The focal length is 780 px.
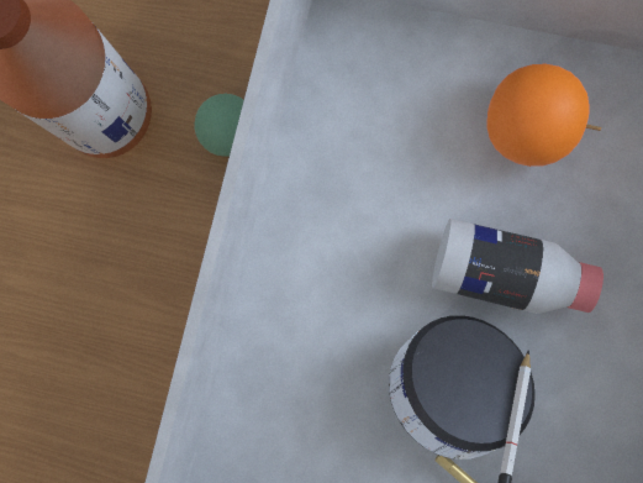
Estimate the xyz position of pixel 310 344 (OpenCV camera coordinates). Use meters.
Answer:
(-0.008, 0.070, 0.536)

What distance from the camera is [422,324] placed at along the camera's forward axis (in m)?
0.535

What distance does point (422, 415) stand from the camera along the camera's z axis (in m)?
0.467

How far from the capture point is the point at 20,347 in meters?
0.543

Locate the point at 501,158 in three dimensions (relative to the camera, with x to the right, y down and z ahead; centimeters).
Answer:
(12.2, -5.6, 54.5)

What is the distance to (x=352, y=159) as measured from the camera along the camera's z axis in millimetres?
548

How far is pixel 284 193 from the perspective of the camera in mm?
547

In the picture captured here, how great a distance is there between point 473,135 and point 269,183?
5.66 inches

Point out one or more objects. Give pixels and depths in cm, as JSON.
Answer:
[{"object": "ball", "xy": [219, 122], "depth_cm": 51.2}, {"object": "bottle", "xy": [514, 271], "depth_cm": 49.1}, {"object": "can", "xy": [458, 387], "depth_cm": 47.9}, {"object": "pencil", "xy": [515, 425], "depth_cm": 47.0}]

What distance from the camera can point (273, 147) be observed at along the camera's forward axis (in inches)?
21.49

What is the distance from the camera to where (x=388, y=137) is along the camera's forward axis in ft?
1.801

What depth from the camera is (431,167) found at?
1.791 ft

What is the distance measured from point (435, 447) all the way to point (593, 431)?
11.6 centimetres
